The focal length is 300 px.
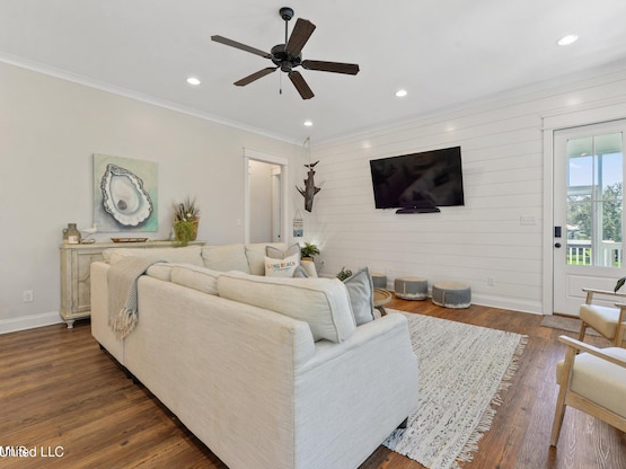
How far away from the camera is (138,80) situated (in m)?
3.65

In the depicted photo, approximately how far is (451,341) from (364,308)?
5.89 feet

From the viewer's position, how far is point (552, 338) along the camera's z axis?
2822 millimetres

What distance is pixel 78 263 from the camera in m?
3.38

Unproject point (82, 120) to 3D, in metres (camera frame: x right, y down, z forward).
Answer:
(-2.68, -1.34, 3.66)

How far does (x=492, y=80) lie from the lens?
3464 mm

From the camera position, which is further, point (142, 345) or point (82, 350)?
point (82, 350)

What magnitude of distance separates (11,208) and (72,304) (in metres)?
1.16

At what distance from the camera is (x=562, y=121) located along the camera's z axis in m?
3.38

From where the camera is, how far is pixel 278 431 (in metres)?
1.05

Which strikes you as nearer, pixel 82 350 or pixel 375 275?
pixel 82 350

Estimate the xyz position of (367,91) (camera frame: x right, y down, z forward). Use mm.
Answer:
(704, -1831, 3828)

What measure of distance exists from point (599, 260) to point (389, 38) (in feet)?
10.8

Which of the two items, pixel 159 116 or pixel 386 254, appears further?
pixel 386 254

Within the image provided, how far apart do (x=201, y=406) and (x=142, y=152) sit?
372 centimetres

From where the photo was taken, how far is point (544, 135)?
350 cm

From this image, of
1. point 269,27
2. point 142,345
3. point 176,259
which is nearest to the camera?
point 142,345

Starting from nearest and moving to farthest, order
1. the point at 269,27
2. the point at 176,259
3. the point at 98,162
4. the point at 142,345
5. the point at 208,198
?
the point at 142,345 < the point at 269,27 < the point at 176,259 < the point at 98,162 < the point at 208,198

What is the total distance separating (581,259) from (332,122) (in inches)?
153

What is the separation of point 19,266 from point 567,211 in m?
6.12

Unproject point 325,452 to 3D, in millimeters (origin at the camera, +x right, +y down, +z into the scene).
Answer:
(49, 805, 1118)

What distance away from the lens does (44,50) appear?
3.07 m

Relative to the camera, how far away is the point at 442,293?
12.9ft
